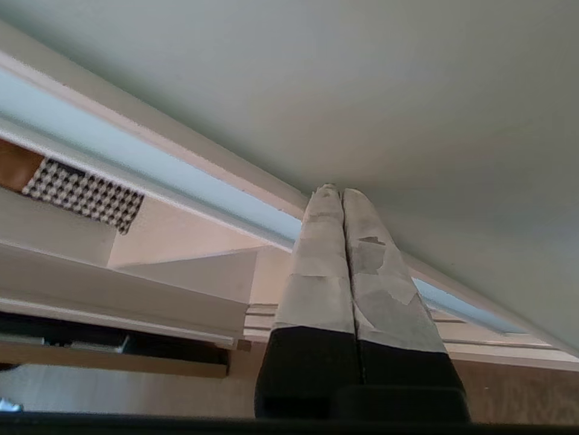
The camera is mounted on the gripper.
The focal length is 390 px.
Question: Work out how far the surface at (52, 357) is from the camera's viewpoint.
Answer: That's 0.949 metres.

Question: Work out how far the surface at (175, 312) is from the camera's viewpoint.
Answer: That's 1.069 metres.

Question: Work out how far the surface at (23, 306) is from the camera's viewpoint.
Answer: That's 0.860 metres.

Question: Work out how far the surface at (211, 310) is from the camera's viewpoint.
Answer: That's 1.154 metres.

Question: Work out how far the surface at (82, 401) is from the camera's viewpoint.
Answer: That's 1.939 metres.

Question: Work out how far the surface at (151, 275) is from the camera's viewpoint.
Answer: That's 1.022 metres.

